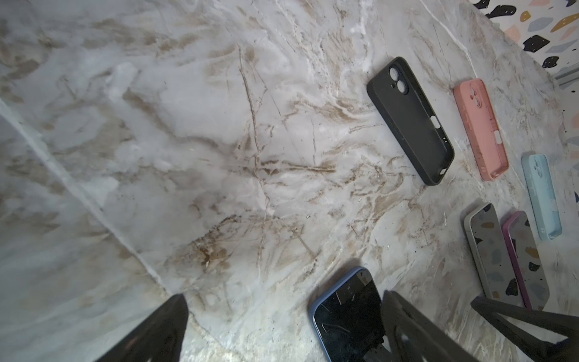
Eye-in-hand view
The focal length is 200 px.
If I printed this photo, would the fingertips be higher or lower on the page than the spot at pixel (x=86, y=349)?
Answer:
The fingertips are higher in the photo.
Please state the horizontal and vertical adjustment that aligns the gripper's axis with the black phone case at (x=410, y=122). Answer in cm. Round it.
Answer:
It's 16cm right and 4cm up in the gripper's frame.
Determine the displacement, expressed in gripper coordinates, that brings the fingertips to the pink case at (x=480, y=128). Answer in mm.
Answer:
The TCP reaches the pink case at (x=480, y=128) after a tool-frame translation of 317mm right, 24mm up and 267mm forward.
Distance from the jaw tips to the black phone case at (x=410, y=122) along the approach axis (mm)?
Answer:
207mm in the pointing direction.
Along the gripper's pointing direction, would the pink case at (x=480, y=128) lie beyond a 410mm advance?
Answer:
no
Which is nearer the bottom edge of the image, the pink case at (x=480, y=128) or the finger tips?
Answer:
The finger tips are closer to the bottom edge than the pink case at (x=480, y=128).
